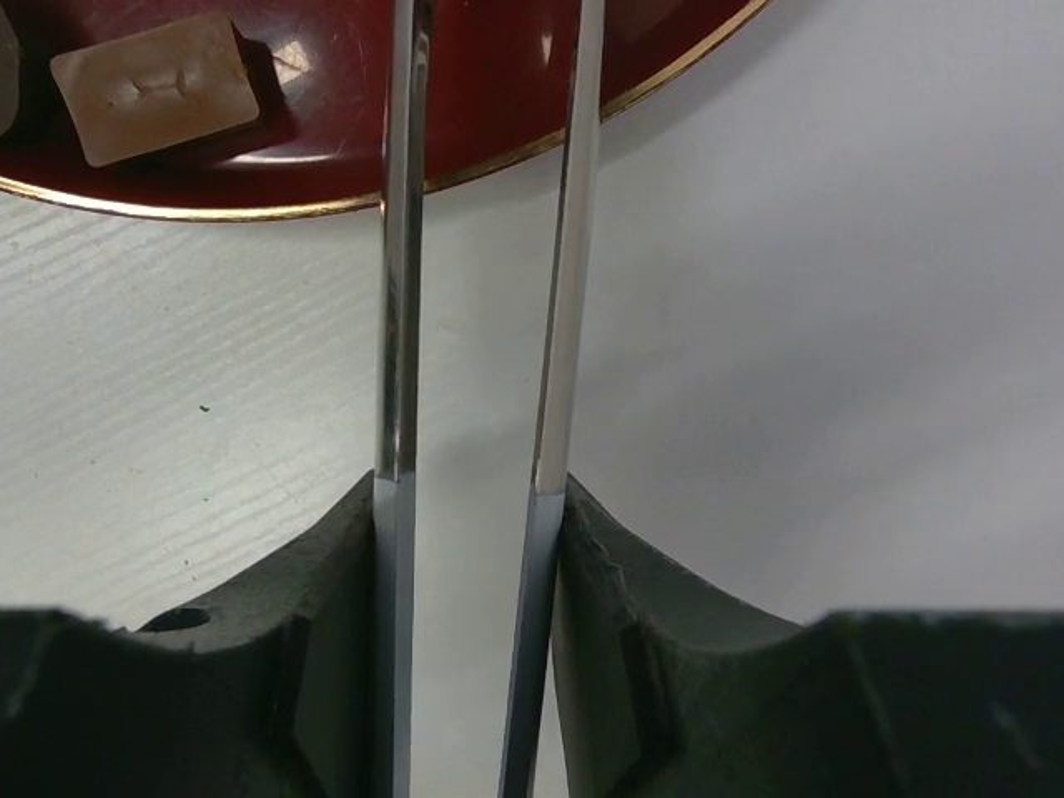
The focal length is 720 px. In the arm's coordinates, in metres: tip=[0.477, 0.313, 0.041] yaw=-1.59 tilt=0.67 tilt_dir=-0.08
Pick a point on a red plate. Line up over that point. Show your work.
Red plate: at (300, 167)
Where the gripper would land: (463, 444)
Gap right in the image ≈ -0.035 m
Gap up in the image ≈ 0.065 m
Image right, in the arm's axes = (cos(yaw), sin(yaw)) = (cos(-1.59), sin(-1.59)) = (-0.019, -1.000)
Image up, in the arm's axes = (-sin(yaw), cos(yaw)) = (1.000, -0.019)
Move = gap right × image right + gap up × image up = -0.035 × (-0.019, -1.000) + 0.065 × (1.000, -0.019) = (0.066, 0.034) m
New position = tip + move = (0.477, 0.313) + (0.066, 0.034) = (0.543, 0.347) m
Length of the move = √(0.066² + 0.034²) = 0.074 m
Lined up to begin with (within 0.02 m)? 0.074 ≥ 0.02, so no
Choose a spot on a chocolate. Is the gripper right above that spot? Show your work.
Chocolate: at (158, 92)
Where the gripper would land: (463, 444)
Gap right in the image ≈ -0.061 m
Gap up in the image ≈ 0.078 m
Image right, in the arm's axes = (cos(yaw), sin(yaw)) = (cos(-1.59), sin(-1.59)) = (-0.019, -1.000)
Image up, in the arm's axes = (-sin(yaw), cos(yaw)) = (1.000, -0.019)
Move = gap right × image right + gap up × image up = -0.061 × (-0.019, -1.000) + 0.078 × (1.000, -0.019) = (0.079, 0.060) m
New position = tip + move = (0.477, 0.313) + (0.079, 0.060) = (0.556, 0.373) m
Length of the move = √(0.079² + 0.060²) = 0.099 m
Lined up (within 0.02 m)? 0.099 ≥ 0.02, so no
